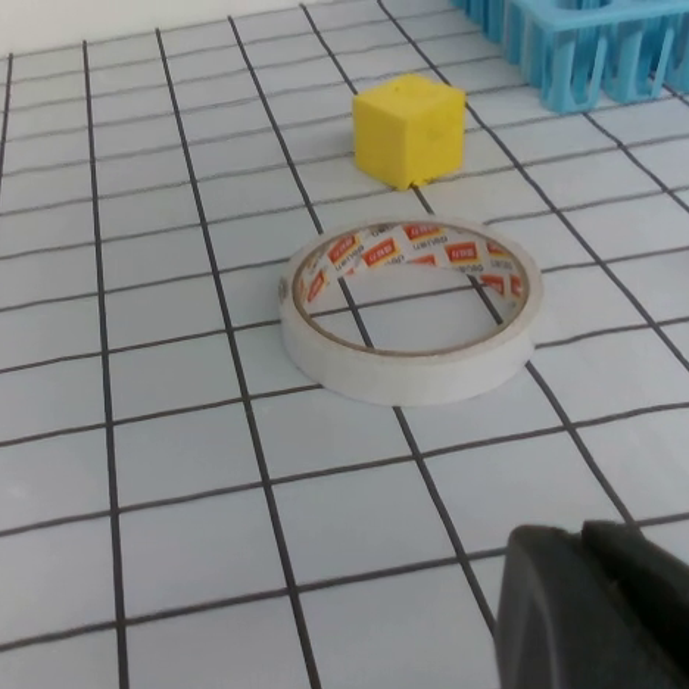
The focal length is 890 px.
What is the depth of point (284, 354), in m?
0.334
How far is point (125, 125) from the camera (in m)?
0.505
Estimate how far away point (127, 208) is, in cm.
43.3
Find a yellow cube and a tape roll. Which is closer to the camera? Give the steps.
Yellow cube: at (408, 118), depth ≈ 39.0 cm
Tape roll: at (464, 371), depth ≈ 29.8 cm
Depths: 29.8 < 39.0
Closer: tape roll
